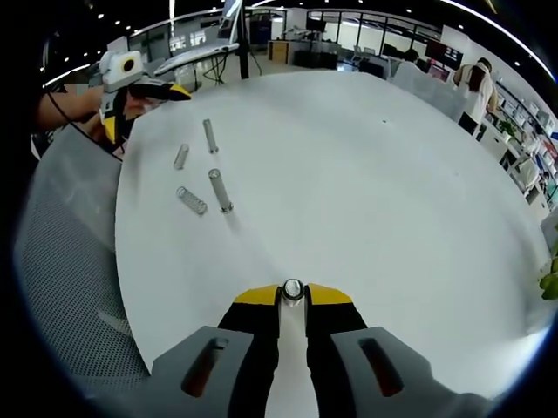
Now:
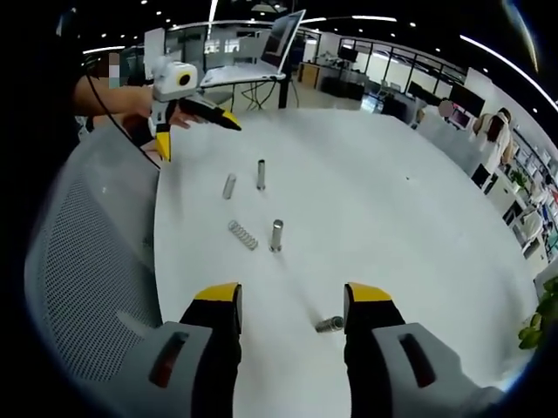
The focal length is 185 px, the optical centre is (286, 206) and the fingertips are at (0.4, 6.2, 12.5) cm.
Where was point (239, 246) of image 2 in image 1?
[188, 213]
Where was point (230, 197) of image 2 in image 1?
[182, 167]
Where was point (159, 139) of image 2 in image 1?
[106, 125]
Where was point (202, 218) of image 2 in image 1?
[155, 193]
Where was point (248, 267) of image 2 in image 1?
[198, 234]
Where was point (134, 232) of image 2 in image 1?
[101, 225]
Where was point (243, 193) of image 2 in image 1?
[195, 160]
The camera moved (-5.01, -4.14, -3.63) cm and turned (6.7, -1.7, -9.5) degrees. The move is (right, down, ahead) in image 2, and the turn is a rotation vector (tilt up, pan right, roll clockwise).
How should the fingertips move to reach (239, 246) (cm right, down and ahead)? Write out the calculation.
In image 1: (188, 213)
Lens distortion: too large to triangulate
Depth by eye ~ 24.5 cm
Right of the camera ~ -6.5 cm
Down from the camera ~ 5.5 cm
From the fingertips = (right, down, depth) - fingertips = (-6.5, 5.5, 24.5) - (0.4, 6.2, 12.5) = (-6.9, -0.7, 12.0) cm
Would closing now pinch that exact spot? no
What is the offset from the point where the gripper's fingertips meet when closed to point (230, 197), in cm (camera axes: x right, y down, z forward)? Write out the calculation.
In image 1: (182, 167)
Lens distortion: too large to triangulate
Depth by eye ~ 30.3 cm
Right of the camera ~ -9.5 cm
Down from the camera ~ -1.6 cm
From the fingertips = (right, down, depth) - fingertips = (-9.5, -1.6, 30.3) - (0.4, 6.2, 12.5) = (-9.9, -7.8, 17.8) cm
Would closing now pinch that exact spot? no
